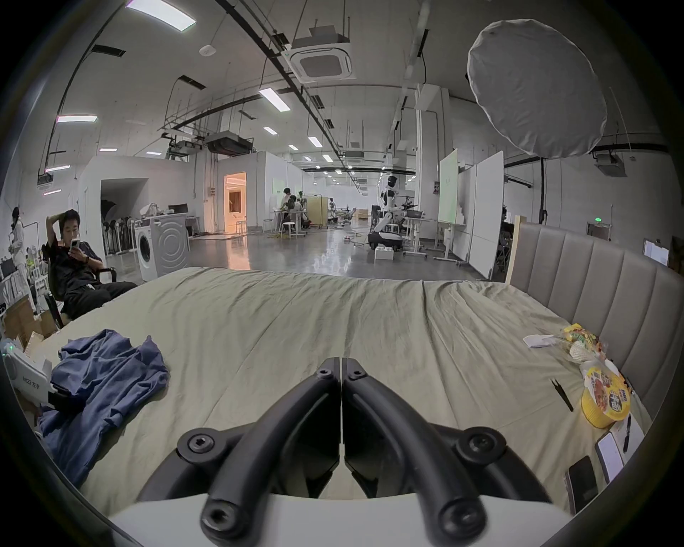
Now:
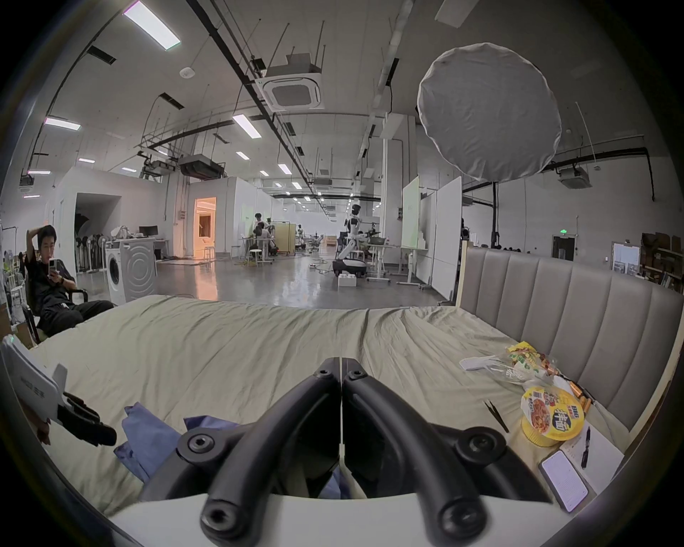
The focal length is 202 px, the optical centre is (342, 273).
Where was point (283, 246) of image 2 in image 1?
[315, 219]
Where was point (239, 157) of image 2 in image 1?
[267, 132]
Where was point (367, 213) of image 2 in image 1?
[400, 186]
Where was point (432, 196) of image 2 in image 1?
[471, 170]
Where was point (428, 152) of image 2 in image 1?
[463, 126]
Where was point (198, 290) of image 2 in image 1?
[230, 263]
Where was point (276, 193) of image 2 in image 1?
[306, 167]
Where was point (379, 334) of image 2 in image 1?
[441, 306]
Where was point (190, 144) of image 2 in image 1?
[216, 121]
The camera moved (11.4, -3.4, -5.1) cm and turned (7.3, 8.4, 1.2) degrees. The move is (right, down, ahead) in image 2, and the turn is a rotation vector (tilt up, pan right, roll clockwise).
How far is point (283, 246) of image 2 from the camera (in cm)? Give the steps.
Same point in image 1: (315, 219)
Lens distortion: small
With the camera's turn undone = (315, 219) rotated by (-7.3, -8.4, -1.2) degrees = (284, 246)
Shift in x = 284 - 283 = 1 px, too small to triangulate
Depth by eye ~ 731.5 cm
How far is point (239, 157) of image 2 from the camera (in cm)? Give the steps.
Same point in image 1: (267, 132)
Lens distortion: too large to triangulate
Depth by eye ~ 649.6 cm
